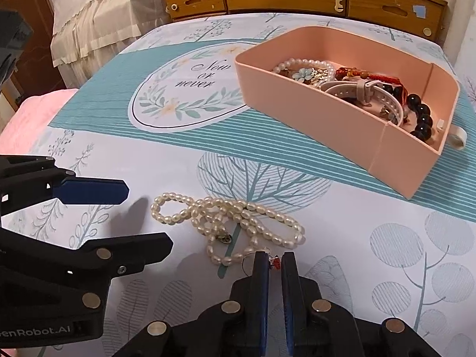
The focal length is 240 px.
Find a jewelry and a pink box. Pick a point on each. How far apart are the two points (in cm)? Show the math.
Jewelry: at (208, 214), depth ~ 15.4 cm
Pink box: at (385, 149), depth ~ 13.5 cm
Gap across the image ~ 12.0 cm
Depth gap = 15.4 - 13.5 = 1.9 cm
Straight-line distance = sqrt(gap across the image**2 + depth gap**2) = sqrt(12.0**2 + 1.9**2) = 12.1 cm
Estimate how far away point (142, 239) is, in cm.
10.9
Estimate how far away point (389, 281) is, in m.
0.123
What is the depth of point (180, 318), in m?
0.123
